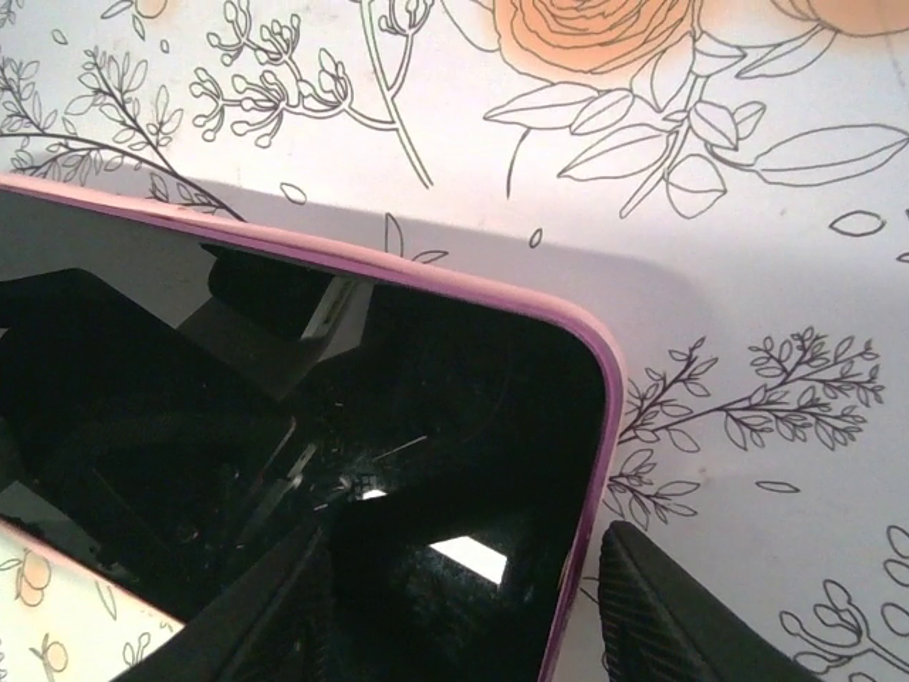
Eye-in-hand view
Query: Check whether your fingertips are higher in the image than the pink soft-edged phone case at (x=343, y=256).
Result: no
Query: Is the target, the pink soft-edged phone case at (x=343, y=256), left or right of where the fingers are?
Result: left
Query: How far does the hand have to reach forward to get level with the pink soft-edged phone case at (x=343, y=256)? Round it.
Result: 0.04 meters
